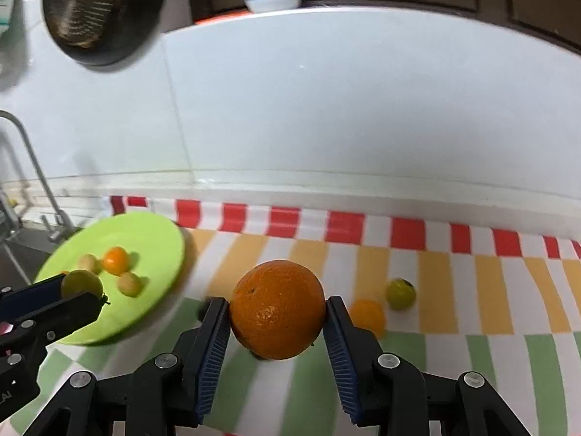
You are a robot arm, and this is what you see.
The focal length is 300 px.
By the rule that equal-sized things look smaller with distance, which of two equal-sized objects at these positions would seem smallest, the green fruit seen at (x=401, y=294) or the orange fruit seen at (x=278, y=301)?
1) the green fruit 2) the orange fruit
Answer: 1)
With two side-by-side cameras at this spot, which would have the bigger pixel offset between views: the green fruit seen at (x=401, y=294) or the orange fruit seen at (x=278, y=301)?
1) the green fruit 2) the orange fruit
Answer: 2)
If a finger tracing straight across the picture must touch the green fruit seen at (x=401, y=294) before the orange fruit seen at (x=278, y=301), does it start from the right or left?
1) left 2) right
Answer: 2)
If a tool must reach the green fruit seen at (x=401, y=294) from the side facing the orange fruit seen at (x=278, y=301), is that left or right, from the camera's view?
1) right 2) left
Answer: 2)
Suppose someone pokes the lime green plate seen at (x=152, y=242) so it slides right in the picture; does it go away from the centre or toward the centre of the frame?
1) away from the centre 2) toward the centre
Answer: 2)
